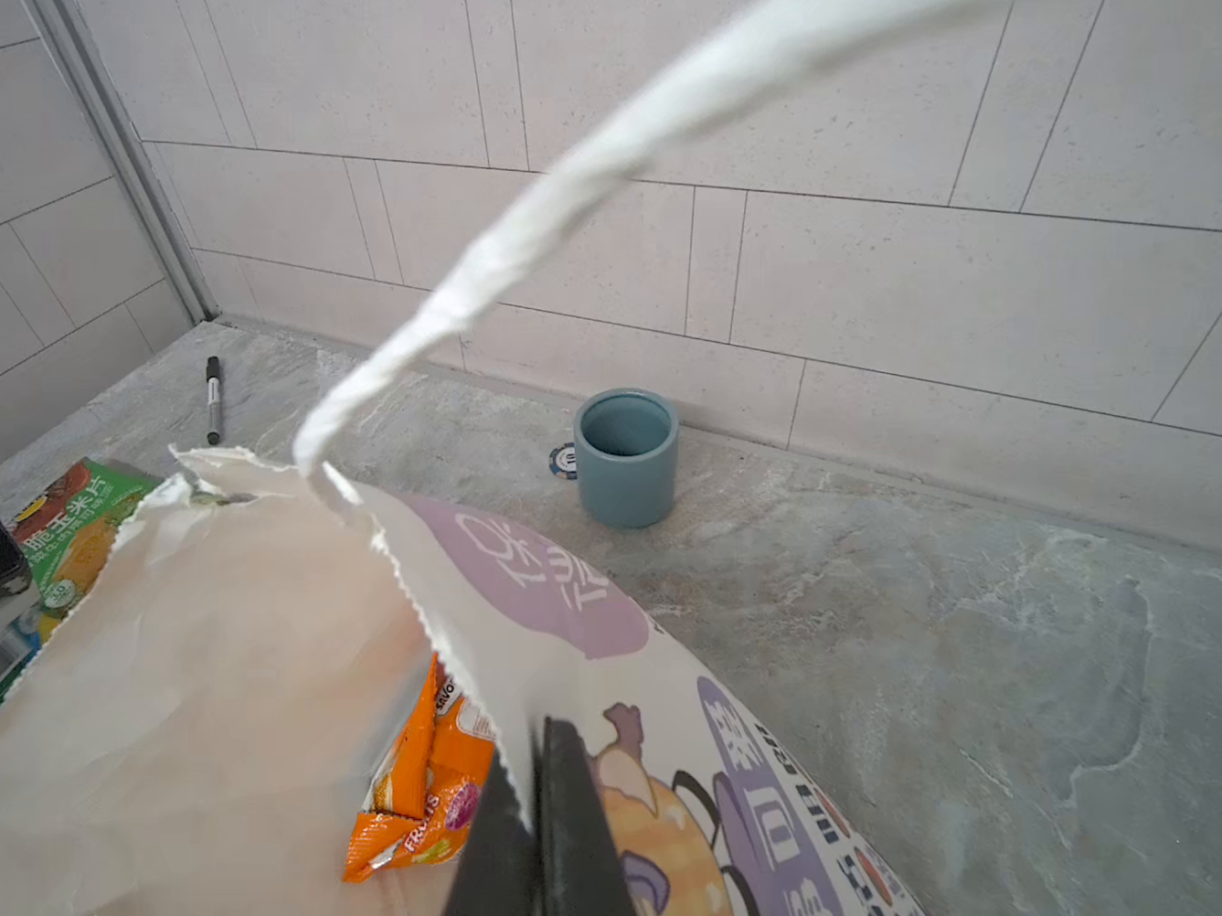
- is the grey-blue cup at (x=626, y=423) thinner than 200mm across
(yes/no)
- yes
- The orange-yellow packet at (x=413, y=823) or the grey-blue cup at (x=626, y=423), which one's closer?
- the orange-yellow packet
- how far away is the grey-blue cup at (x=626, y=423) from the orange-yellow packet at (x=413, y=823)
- 29.9cm
